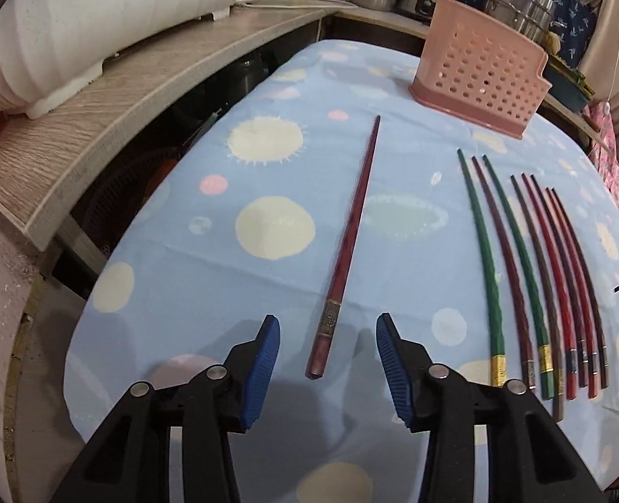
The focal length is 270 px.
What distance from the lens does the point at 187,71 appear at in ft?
0.500

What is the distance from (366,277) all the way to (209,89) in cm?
54.2

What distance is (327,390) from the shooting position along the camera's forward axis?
0.381ft

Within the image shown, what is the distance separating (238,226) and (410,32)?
71.6 cm

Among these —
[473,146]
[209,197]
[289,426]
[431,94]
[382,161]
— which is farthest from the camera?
[431,94]

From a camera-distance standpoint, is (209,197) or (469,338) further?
(209,197)

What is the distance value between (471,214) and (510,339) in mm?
101

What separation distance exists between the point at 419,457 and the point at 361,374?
0.184 feet

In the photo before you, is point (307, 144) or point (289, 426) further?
point (307, 144)

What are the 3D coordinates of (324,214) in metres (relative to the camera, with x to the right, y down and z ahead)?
(0.009, -0.023, 0.170)

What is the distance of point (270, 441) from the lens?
0.329 ft

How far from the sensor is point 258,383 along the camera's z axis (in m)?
0.082

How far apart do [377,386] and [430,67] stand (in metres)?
0.326

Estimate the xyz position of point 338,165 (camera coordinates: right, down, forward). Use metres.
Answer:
(0.022, -0.065, 0.197)

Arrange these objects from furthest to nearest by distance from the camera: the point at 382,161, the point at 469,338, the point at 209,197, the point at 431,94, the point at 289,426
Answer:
the point at 431,94, the point at 382,161, the point at 209,197, the point at 469,338, the point at 289,426

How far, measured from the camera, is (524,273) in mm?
160

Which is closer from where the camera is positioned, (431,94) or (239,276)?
(239,276)

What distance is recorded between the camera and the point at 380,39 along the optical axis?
0.571m

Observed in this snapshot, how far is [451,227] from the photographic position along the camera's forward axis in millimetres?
175

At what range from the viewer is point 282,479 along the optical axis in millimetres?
90

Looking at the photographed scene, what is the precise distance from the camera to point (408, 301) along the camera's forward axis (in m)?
0.143

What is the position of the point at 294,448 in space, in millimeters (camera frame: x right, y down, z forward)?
(-8, 89, 99)

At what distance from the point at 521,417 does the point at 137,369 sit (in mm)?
160
